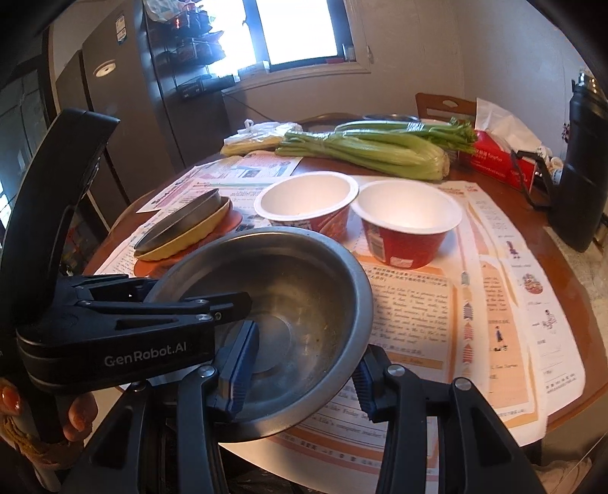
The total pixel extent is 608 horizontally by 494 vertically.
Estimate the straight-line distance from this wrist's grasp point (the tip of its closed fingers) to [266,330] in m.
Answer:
0.04

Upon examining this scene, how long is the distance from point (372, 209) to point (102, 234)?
6.544 feet

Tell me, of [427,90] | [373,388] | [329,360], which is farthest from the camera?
[427,90]

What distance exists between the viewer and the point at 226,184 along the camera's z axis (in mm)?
438

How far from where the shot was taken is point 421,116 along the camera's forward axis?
35.46 inches

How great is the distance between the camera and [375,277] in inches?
8.08

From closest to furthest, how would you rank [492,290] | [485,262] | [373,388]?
[373,388] < [492,290] < [485,262]

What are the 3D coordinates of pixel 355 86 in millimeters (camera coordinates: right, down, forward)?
(315, -1054, 1046)

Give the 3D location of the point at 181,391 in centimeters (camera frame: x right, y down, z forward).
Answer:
(-4.0, 4.2, 6.3)

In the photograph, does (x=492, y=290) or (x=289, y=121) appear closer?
(x=492, y=290)

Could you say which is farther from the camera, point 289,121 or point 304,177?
point 289,121

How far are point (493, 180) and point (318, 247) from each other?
448 mm

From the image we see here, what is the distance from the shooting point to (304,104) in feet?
3.88

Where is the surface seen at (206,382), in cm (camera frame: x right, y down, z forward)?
(-3.3, 4.1, 7.0)

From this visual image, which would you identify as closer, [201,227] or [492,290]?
[492,290]

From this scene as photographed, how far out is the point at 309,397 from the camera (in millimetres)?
76

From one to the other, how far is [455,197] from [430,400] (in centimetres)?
33.4

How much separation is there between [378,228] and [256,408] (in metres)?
0.16

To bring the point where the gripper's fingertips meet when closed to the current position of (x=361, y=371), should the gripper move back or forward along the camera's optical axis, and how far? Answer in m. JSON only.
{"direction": "back", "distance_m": 0.046}

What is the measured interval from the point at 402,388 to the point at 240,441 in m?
0.06

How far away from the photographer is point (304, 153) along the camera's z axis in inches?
19.43

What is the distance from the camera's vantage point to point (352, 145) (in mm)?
387

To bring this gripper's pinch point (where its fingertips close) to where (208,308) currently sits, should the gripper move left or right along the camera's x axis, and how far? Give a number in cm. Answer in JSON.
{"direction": "left", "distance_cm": 4.9}

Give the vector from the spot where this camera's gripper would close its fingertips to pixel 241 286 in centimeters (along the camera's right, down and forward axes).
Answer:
(-4.5, -2.2, 3.7)

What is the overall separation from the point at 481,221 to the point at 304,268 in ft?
0.86

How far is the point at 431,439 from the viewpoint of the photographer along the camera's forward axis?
10.1 cm

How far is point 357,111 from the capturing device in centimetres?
115.6
